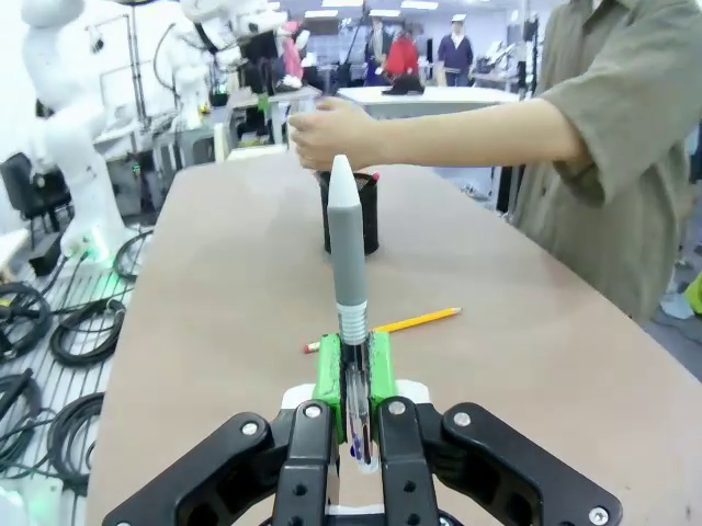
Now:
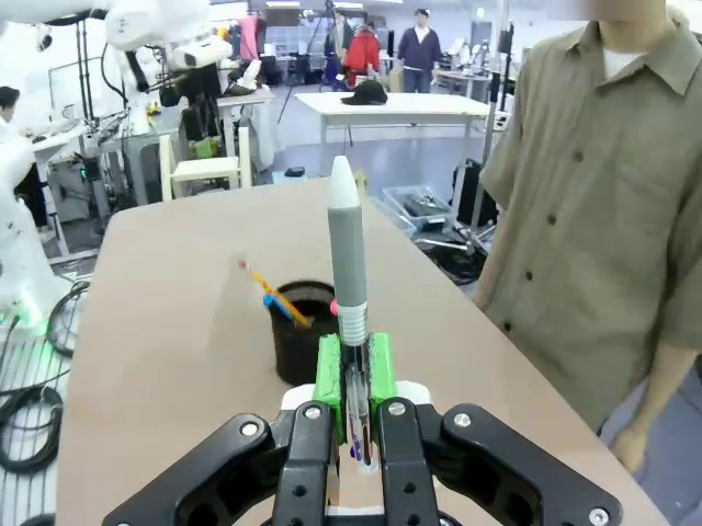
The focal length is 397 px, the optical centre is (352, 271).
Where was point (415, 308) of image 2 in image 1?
[442, 214]
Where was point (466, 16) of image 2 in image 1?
[501, 22]
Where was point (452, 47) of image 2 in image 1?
[488, 51]
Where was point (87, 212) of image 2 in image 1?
[139, 207]
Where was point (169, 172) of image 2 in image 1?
[223, 157]
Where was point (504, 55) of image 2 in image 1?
[529, 44]
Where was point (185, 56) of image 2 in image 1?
[249, 25]
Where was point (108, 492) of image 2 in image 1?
[169, 329]
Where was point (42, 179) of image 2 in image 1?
hidden
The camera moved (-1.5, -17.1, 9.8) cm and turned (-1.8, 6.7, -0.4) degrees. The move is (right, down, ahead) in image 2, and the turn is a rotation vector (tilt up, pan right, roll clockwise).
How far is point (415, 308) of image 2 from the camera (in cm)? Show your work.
Same point in image 1: (442, 214)
Lens distortion: small
Corrected for the turn = (442, 214) rotated by (1.8, -6.7, 0.4) degrees = (395, 203)
Disparity in y = 203 - 308 = -105 px
Pixels from centre = 203 - 271 = -68 px
Depth = (focal length · move down - pixels from centre · move ahead) / disparity = (397 · (-17.1) - (-68) · 9.8) / (-105) = (-6788.7 - (-666.4)) / (-105) = -6122.3 / (-105) = 58.3 cm
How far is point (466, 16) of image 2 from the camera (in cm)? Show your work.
Same point in image 1: (501, 22)
Lens distortion: too large to triangulate
Estimated depth ≈ 468.2 cm
